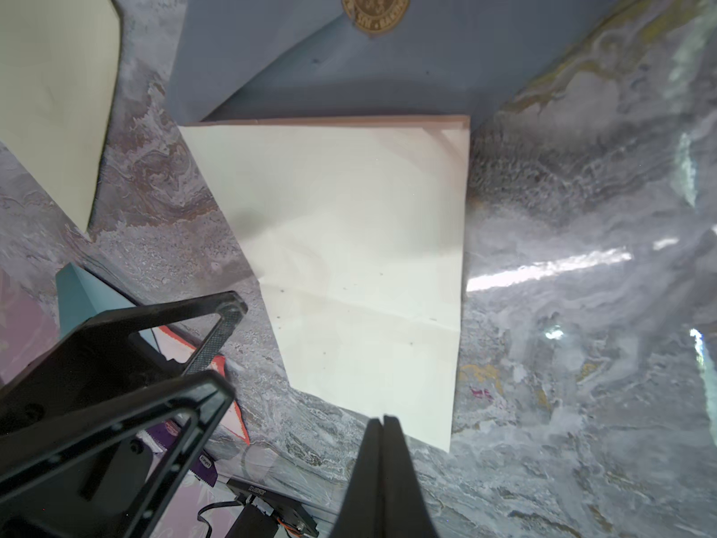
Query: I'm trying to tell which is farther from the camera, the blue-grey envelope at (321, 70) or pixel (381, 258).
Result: pixel (381, 258)
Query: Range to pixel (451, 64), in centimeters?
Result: 9.4 centimetres
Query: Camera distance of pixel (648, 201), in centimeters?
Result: 8.7 centimetres
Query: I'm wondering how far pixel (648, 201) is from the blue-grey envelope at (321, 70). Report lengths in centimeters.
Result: 11.9 centimetres
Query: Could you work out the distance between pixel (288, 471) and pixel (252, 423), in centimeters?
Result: 8.6 centimetres
